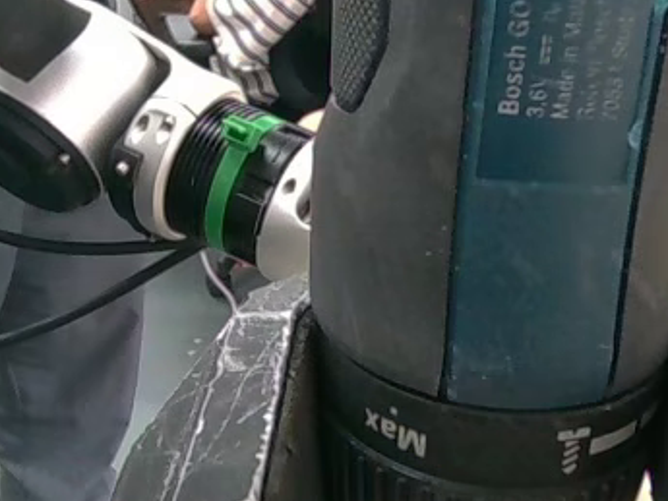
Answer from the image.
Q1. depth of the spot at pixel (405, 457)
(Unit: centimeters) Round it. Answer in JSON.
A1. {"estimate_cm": 7}

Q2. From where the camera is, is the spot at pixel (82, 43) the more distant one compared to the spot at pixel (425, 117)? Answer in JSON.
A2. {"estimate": true}

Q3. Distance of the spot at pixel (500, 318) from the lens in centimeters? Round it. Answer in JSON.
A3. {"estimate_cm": 6}

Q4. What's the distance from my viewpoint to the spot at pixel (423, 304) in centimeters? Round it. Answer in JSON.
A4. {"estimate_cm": 7}

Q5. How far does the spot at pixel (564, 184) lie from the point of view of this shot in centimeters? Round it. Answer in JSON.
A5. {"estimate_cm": 6}

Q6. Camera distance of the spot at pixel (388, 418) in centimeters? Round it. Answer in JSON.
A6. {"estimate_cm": 7}

